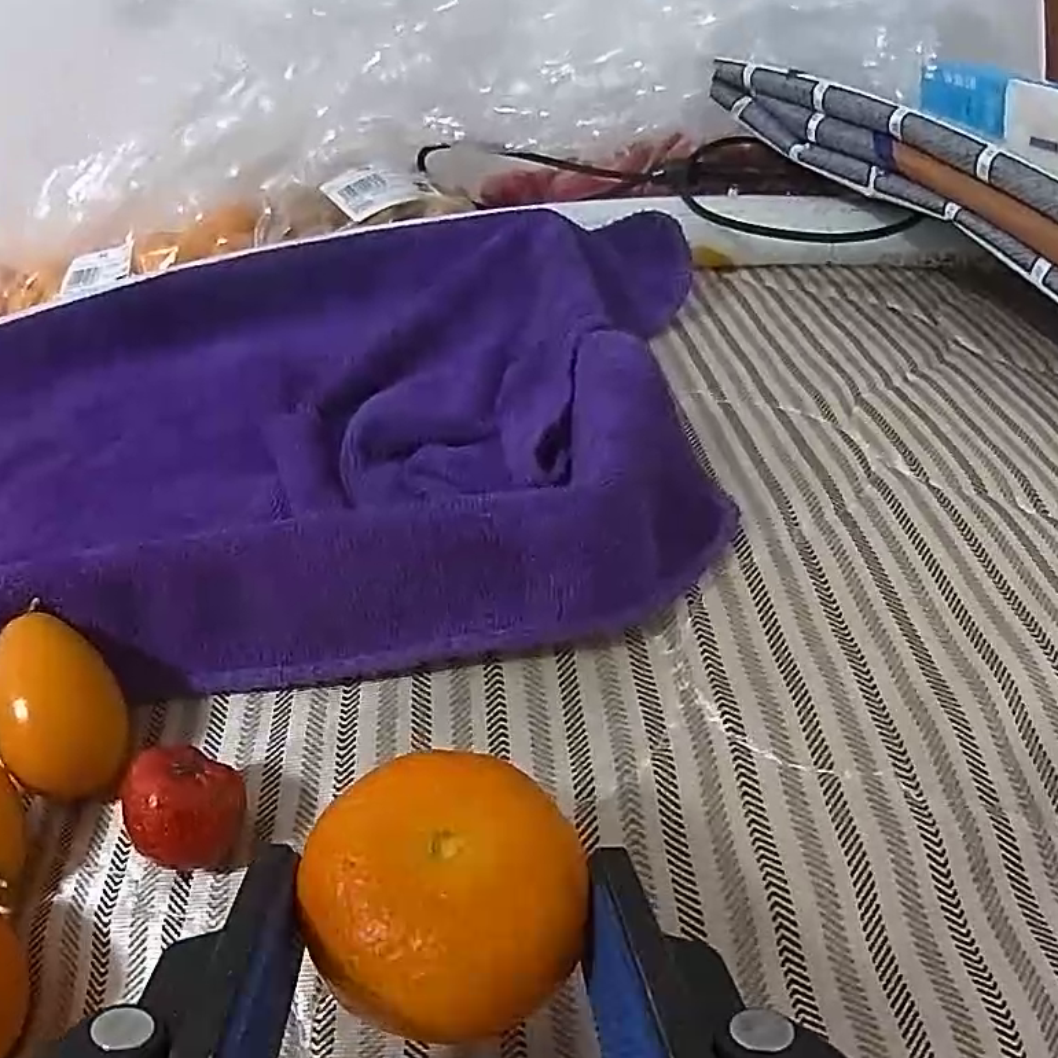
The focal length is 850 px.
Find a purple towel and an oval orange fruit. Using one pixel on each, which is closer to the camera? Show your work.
Purple towel: at (390, 448), depth ~ 23.6 cm
Oval orange fruit: at (443, 875), depth ~ 10.1 cm
Compare the depths: 10.1 < 23.6
Closer: oval orange fruit
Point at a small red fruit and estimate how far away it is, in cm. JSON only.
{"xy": [176, 796], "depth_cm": 14.7}
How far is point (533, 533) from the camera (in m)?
0.163
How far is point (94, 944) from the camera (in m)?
0.149
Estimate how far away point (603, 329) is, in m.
0.220
